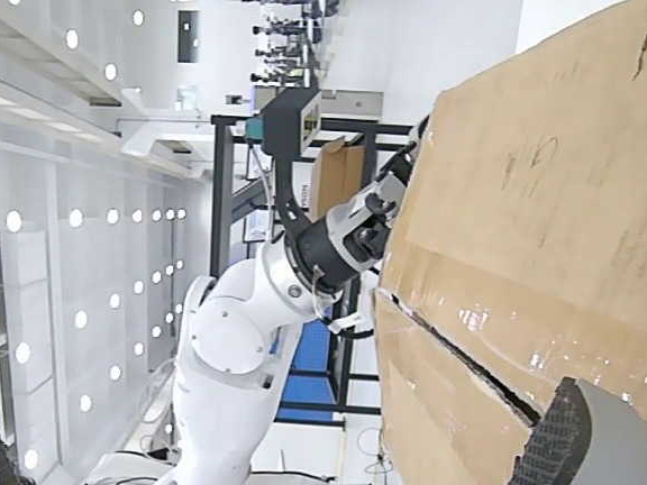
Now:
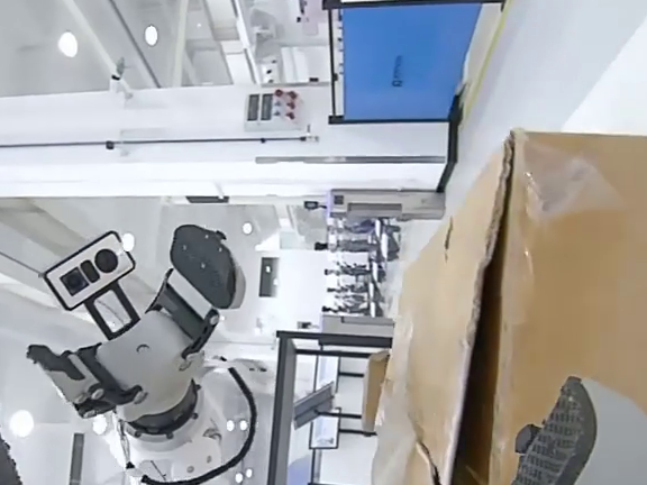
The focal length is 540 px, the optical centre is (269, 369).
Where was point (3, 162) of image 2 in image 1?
out of view
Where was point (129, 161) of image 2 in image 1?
out of view
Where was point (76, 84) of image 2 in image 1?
out of view
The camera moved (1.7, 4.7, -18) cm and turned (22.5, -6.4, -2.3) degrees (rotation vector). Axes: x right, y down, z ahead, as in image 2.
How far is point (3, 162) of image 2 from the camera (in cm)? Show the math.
In image 1: out of view, so can't triangulate
Depth ≈ 375.2 cm
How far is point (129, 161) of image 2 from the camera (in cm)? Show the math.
In image 1: out of view, so can't triangulate
Depth ≈ 384.0 cm
